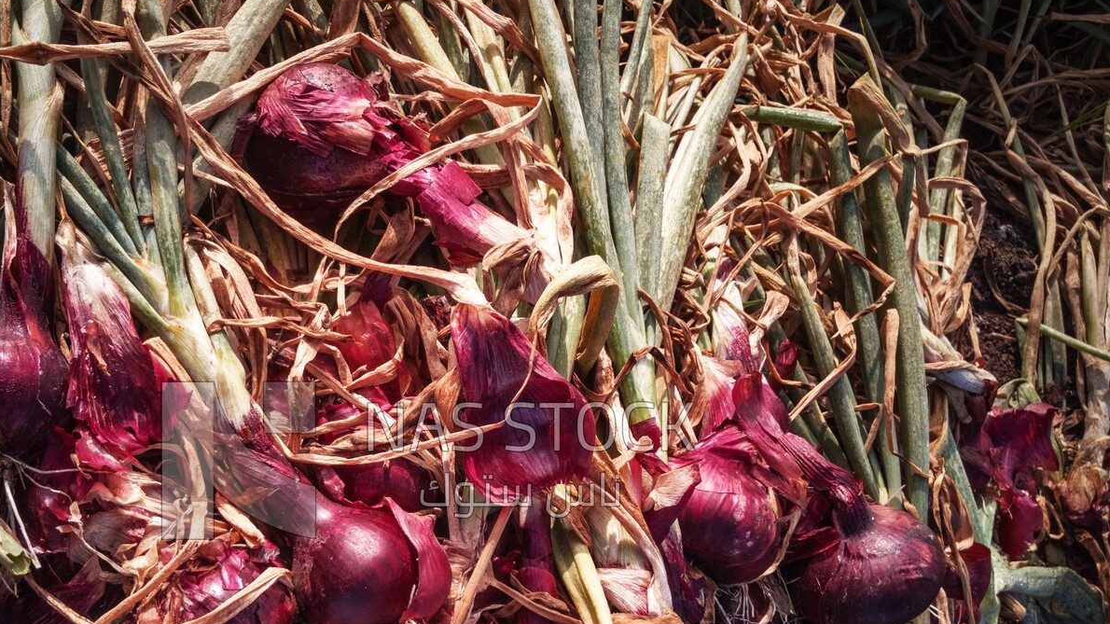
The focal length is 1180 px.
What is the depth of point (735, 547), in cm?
49.7
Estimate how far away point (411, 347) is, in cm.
50.9
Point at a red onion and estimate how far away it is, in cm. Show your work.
Position in the image: (354, 155)
Endpoints: (256, 107), (522, 242)
Size in pixels = sqrt((522 - 256)^2 + (242 - 107)^2) = 298 px
Actual size ≈ 12.5 cm
Distance = focal length * actual size / size in pixels = 1180 * 12.5 / 298 = 49.5 cm
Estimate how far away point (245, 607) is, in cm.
43.5
